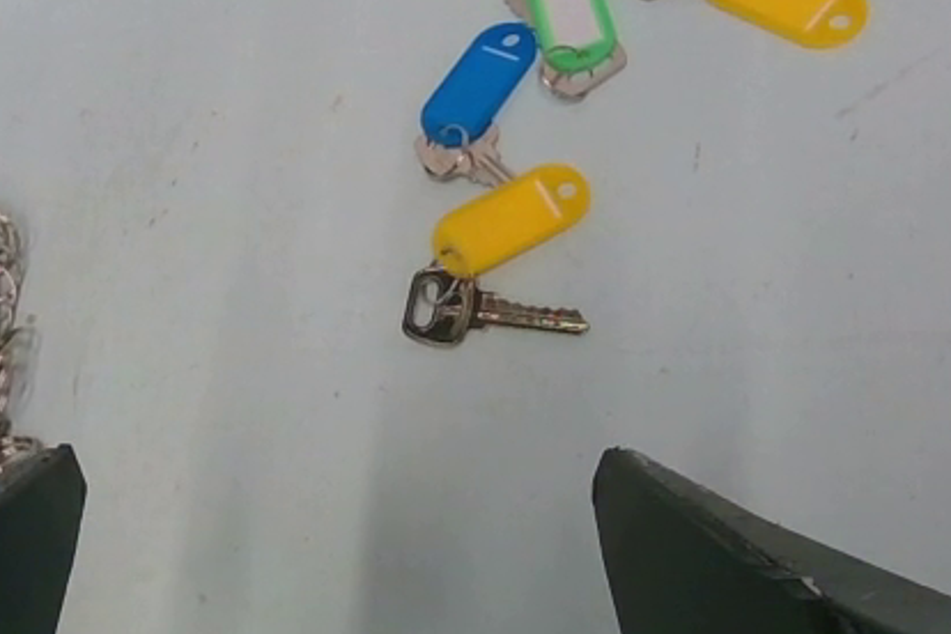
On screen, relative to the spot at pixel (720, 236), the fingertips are lower.
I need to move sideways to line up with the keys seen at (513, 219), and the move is 5.1 centimeters to the right.
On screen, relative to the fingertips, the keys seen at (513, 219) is higher.
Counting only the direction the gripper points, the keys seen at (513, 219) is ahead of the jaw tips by 11.9 centimeters.
